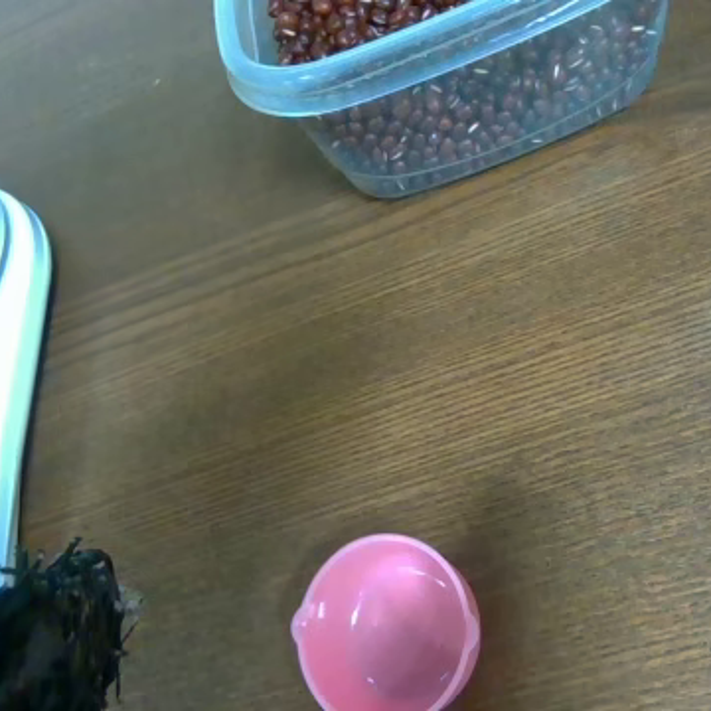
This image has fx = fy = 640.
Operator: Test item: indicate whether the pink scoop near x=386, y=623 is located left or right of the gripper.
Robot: The answer is left.
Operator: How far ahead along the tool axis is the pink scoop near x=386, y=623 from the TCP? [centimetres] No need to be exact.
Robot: 6 cm in the pointing direction.
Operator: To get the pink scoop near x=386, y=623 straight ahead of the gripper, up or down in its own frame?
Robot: Move the gripper down.
